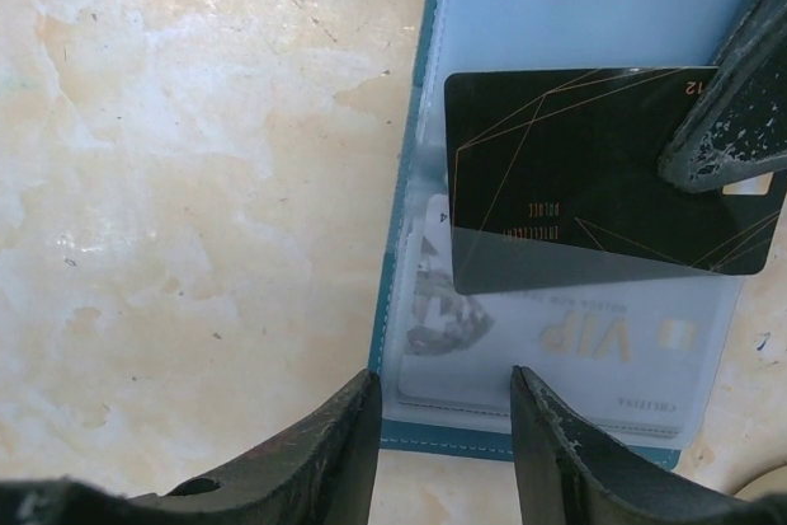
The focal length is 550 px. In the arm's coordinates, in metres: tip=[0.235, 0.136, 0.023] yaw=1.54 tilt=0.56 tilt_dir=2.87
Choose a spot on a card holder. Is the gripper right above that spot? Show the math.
Card holder: pixel (453, 337)
Going straight down, the gripper lands at: (445, 379)
Gap right in the image: about 0.002 m
Gap up in the image: about 0.013 m
Image right, in the arm's axes = (cos(yaw), sin(yaw)) = (cos(1.54), sin(1.54)) = (0.031, 1.000)
Image up, in the arm's axes = (-sin(yaw), cos(yaw)) = (-1.000, 0.031)
Move = gap right * image right + gap up * image up = 0.002 * (0.031, 1.000) + 0.013 * (-1.000, 0.031) = (-0.013, 0.002) m
Goal = tip + move = (0.235, 0.136) + (-0.013, 0.002) = (0.222, 0.138) m
Length of the move = sqrt((-0.013)^2 + 0.002^2) = 0.013 m
Lined up (within 0.02 m)? 0.013 < 0.02, so yes
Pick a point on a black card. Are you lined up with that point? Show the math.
Black card: pixel (565, 207)
Going straight down, the gripper lands at: (445, 379)
Gap right in the image: about 0.031 m
Gap up in the image: about 0.046 m
Image right, in the arm's axes = (cos(yaw), sin(yaw)) = (cos(1.54), sin(1.54)) = (0.031, 1.000)
Image up, in the arm's axes = (-sin(yaw), cos(yaw)) = (-1.000, 0.031)
Move = gap right * image right + gap up * image up = 0.031 * (0.031, 1.000) + 0.046 * (-1.000, 0.031) = (-0.045, 0.032) m
Goal = tip + move = (0.235, 0.136) + (-0.045, 0.032) = (0.190, 0.168) m
Length of the move = sqrt((-0.045)^2 + 0.032^2) = 0.055 m
Lined up (within 0.02 m)? 0.055 >= 0.02, so no
